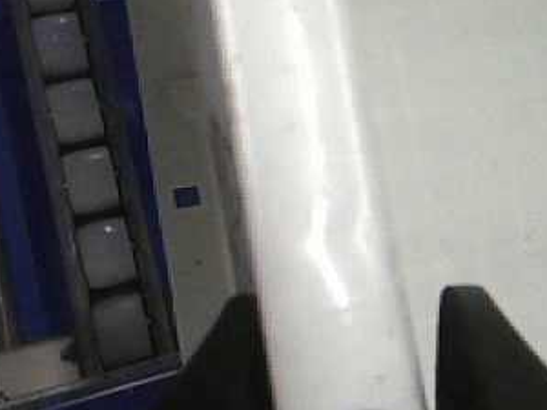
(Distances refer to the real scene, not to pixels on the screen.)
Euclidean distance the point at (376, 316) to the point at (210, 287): 18.5cm
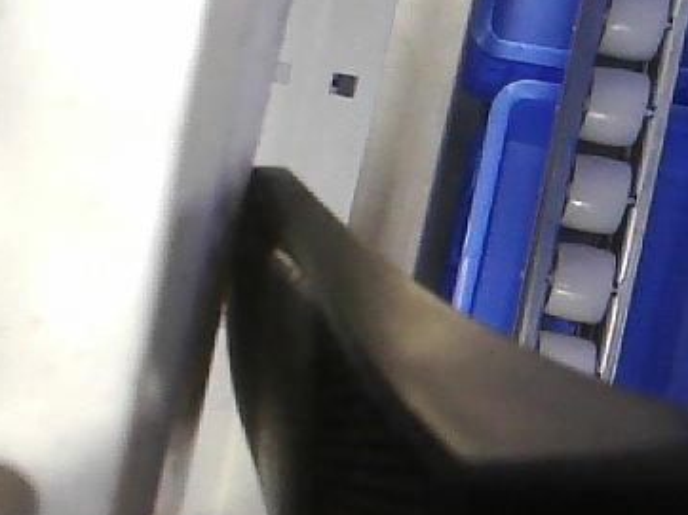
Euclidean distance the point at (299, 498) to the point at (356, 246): 2.7cm
